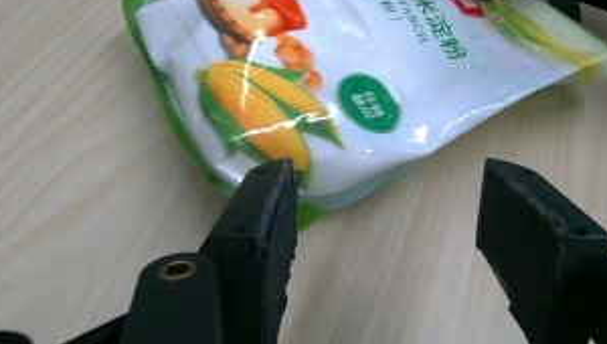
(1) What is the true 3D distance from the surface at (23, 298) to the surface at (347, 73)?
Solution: Straight line: 130 mm.
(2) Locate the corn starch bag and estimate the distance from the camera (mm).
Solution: (367, 53), 164 mm
